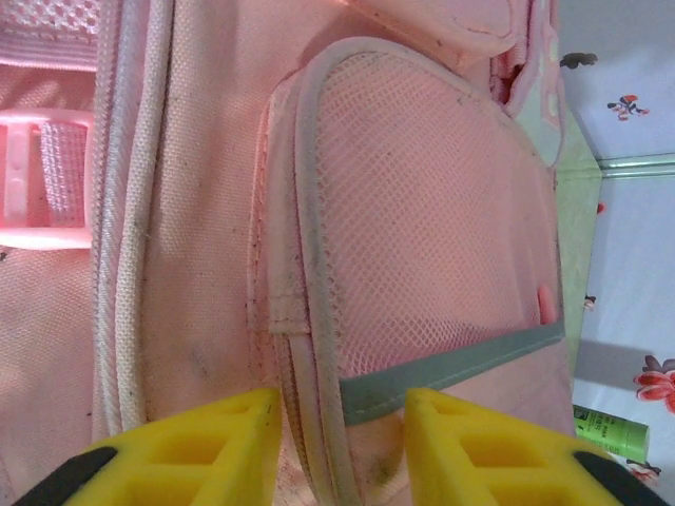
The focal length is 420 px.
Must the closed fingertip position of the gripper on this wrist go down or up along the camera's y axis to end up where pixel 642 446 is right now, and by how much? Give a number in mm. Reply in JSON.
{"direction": "down", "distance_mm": 224}

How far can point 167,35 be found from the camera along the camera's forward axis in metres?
0.086

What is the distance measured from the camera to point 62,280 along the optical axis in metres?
0.109

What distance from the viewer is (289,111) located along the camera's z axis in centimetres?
9.4

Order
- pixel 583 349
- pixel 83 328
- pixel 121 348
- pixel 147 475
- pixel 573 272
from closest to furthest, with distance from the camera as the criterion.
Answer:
1. pixel 147 475
2. pixel 121 348
3. pixel 83 328
4. pixel 573 272
5. pixel 583 349

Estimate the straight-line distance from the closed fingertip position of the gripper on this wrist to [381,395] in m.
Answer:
0.009

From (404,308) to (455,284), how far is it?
2.6 cm

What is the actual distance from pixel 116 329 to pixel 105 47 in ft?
0.184

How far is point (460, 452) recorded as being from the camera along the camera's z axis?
6.4cm

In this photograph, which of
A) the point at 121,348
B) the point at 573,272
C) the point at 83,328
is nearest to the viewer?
the point at 121,348

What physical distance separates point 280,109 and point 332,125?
13 millimetres

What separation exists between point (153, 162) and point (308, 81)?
39 millimetres

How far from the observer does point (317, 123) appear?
9.4 cm

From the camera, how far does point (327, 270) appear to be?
9.0 cm

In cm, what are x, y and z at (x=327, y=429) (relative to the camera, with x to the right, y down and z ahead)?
(-0.2, 3.6, 8.4)

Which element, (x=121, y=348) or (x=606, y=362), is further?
(x=606, y=362)

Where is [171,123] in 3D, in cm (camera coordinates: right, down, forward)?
(-3.5, -2.7, 8.7)

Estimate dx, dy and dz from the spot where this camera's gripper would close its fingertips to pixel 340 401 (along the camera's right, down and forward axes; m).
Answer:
(-0.001, 0.000, -0.011)

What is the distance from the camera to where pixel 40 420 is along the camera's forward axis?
0.106 meters

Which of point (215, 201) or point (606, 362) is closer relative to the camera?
point (215, 201)

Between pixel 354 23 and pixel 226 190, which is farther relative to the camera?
pixel 354 23

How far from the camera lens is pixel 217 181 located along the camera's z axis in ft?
0.311

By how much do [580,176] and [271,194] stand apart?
66.6 centimetres

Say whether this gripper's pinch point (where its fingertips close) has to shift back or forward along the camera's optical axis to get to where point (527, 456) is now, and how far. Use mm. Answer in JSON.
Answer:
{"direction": "back", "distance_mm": 29}

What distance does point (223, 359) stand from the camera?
9.5cm

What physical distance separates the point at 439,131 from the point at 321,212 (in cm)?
5.8

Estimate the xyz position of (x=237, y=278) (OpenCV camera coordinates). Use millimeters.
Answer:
(-24, 6, 98)
